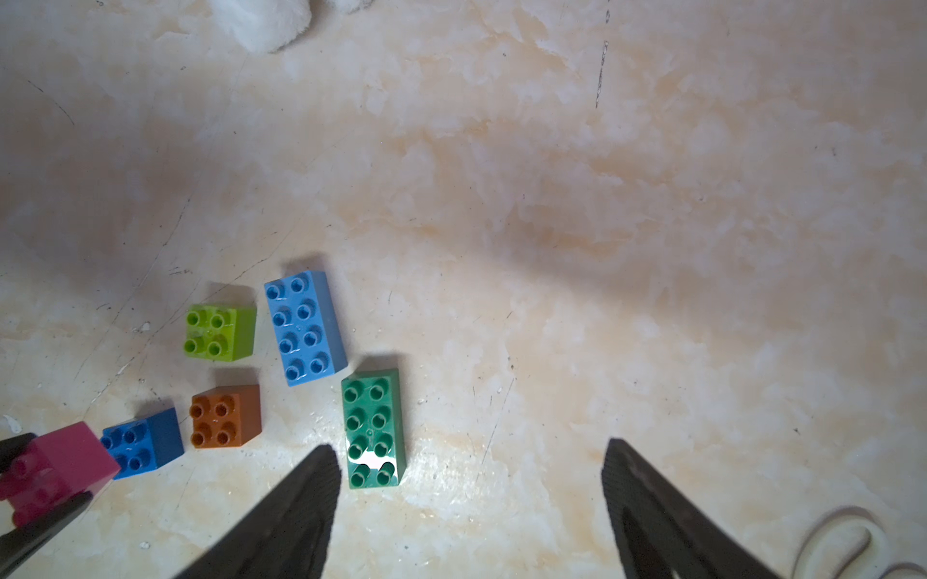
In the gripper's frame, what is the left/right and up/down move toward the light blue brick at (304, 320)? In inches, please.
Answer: 4.0 in left and 0.9 in down
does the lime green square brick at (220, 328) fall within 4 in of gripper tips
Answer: no
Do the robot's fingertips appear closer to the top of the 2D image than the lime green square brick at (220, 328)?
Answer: no
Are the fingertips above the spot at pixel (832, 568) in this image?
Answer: yes
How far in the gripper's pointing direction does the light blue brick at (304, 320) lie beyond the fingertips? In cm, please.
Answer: 11.0 cm
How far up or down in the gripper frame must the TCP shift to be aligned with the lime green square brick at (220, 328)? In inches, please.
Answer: 1.1 in down
